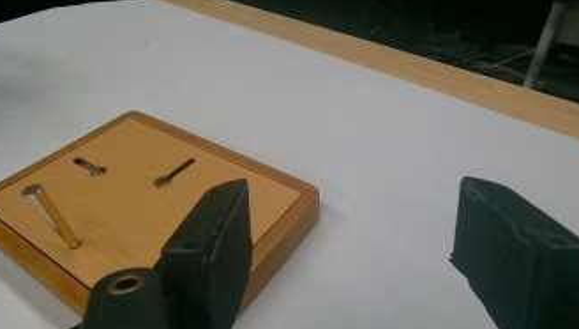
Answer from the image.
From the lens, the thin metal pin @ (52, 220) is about 19 centimeters away.
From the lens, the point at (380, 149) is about 28 centimeters away.
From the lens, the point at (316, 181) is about 26 centimeters away.
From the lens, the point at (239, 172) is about 24 centimeters away.
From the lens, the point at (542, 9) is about 172 centimeters away.
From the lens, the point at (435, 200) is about 24 centimeters away.
